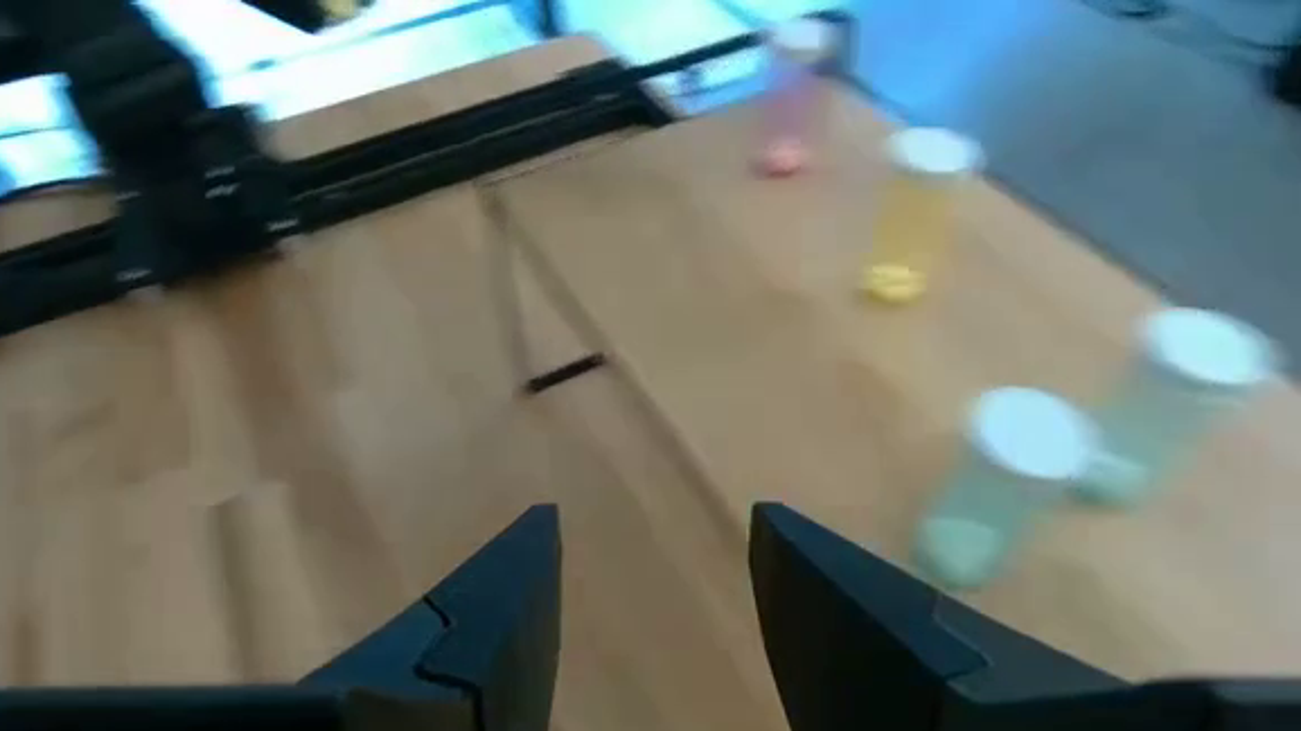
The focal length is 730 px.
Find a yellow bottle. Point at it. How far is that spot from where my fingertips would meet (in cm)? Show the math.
Where the fingertips would meet: pixel (668, 531), depth ≈ 10.9 cm
Yellow bottle: pixel (932, 154), depth ≈ 23.6 cm
Forward = object depth − fingertip depth = 23.6 − 10.9 = 12.7 cm
Right of the fingertips ≈ 9.8 cm
Down from the fingertips ≈ -10.1 cm
Total distance = √(forward² + right² + down²) = √(12.7² + 9.8² + (-10.1)²) = 19.0 cm
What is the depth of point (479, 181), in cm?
59.1
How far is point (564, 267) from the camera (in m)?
0.305
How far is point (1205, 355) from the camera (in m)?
0.180
